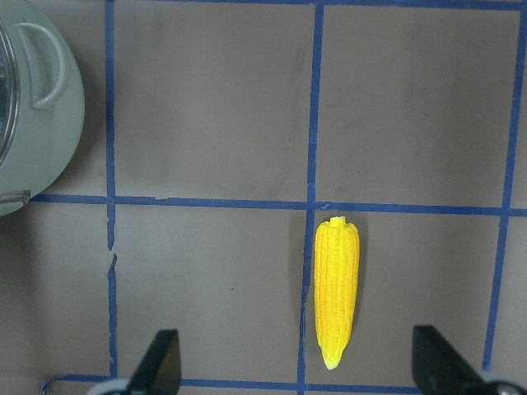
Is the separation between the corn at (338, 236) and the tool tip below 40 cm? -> Yes
